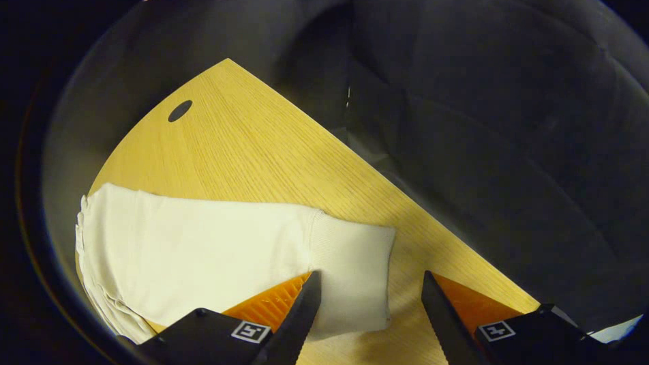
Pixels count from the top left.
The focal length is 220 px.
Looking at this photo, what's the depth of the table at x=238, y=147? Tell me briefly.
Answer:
The table at x=238, y=147 has a depth from the camera of 0.224 metres.
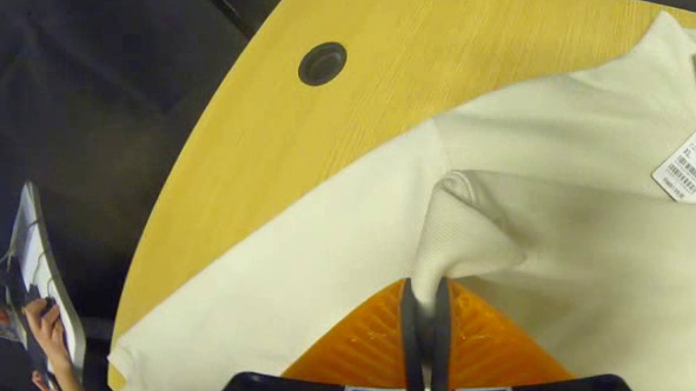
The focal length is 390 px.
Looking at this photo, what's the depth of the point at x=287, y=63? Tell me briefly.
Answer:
The point at x=287, y=63 has a depth from the camera of 0.406 metres.
